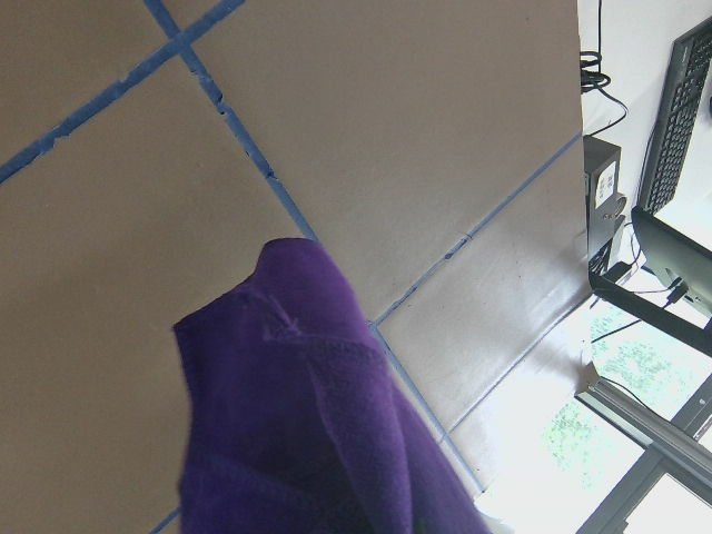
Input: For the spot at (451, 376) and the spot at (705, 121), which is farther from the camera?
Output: the spot at (705, 121)
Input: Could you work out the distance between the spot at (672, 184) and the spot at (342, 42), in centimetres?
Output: 111.0 centimeters
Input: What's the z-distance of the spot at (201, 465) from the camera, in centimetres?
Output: 23.1 centimeters
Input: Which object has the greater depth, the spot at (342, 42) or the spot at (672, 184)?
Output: the spot at (672, 184)
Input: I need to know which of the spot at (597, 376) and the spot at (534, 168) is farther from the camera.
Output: the spot at (597, 376)
